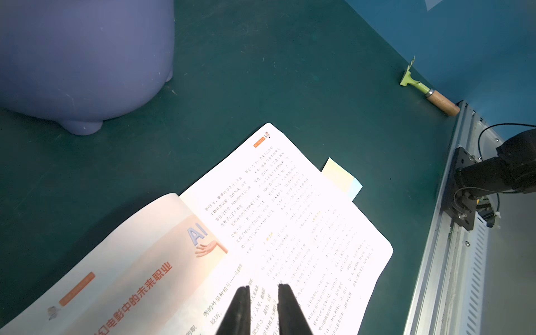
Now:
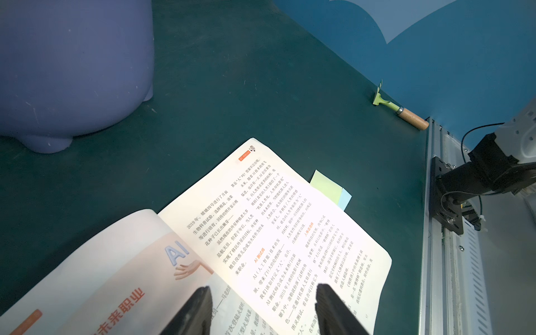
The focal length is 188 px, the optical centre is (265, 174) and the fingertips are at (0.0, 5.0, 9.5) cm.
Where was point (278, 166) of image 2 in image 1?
[291, 153]
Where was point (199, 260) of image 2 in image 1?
[215, 241]
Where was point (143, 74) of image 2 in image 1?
[164, 59]
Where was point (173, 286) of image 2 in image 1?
[194, 262]
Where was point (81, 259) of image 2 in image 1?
[121, 235]
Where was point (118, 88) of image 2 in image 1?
[142, 76]
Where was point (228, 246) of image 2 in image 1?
[241, 228]
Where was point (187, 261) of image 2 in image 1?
[206, 242]
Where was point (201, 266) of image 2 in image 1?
[218, 246]
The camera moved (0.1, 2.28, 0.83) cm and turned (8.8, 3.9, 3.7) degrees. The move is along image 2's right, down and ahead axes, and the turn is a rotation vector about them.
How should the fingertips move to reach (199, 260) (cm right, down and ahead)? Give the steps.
In image 1: (215, 241)
Lens distortion: small
Without the rotation = (215, 241) rotated by (-8.8, -3.9, -3.7) degrees = (203, 282)
Parallax in y = 282 - 260 = 22 px
Pixels from centre = 282 - 174 = 108 px
Depth = (focal length · move down - pixels from centre · move ahead) / parallax = (188 · 2.28 - 108 · 0.83) / 22 = (428.64 - 89.64) / 22 = 339 / 22 = 15.4 cm
Right of the camera ≈ -5.4 cm
Down from the camera ≈ 6.6 cm
From the fingertips = (right, down, depth) - fingertips = (-5.4, 6.6, 15.4) - (0.0, 5.0, 9.5) = (-5.4, 1.6, 5.9) cm
Between the fingers? no
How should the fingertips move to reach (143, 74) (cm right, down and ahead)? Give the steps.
In image 1: (164, 59)
Lens distortion: small
Without the rotation = (164, 59) rotated by (-8.8, -3.9, -3.7) degrees = (149, 99)
Parallax in y = 99 - 74 = 25 px
Pixels from centre = 99 - 174 = -75 px
Depth = (focal length · move down - pixels from centre · move ahead) / parallax = (188 · 2.28 - (-75) · 0.83) / 25 = (428.64 - (-62.25)) / 25 = 490.89 / 25 = 19.6 cm
Right of the camera ≈ -12.8 cm
Down from the camera ≈ -9.8 cm
From the fingertips = (right, down, depth) - fingertips = (-12.8, -9.8, 19.6) - (0.0, 5.0, 9.5) = (-12.8, -14.8, 10.1) cm
Between the fingers? no
